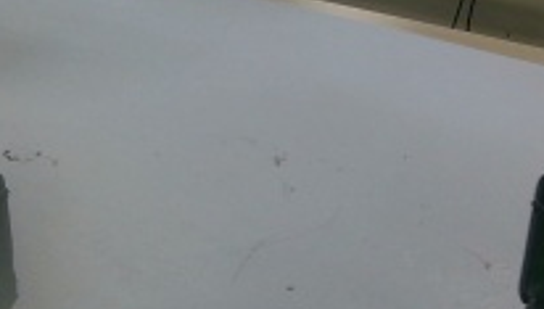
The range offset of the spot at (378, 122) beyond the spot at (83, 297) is 0.13 m.
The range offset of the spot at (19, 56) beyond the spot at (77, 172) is 0.12 m.
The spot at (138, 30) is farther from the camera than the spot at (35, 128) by 0.14 m.
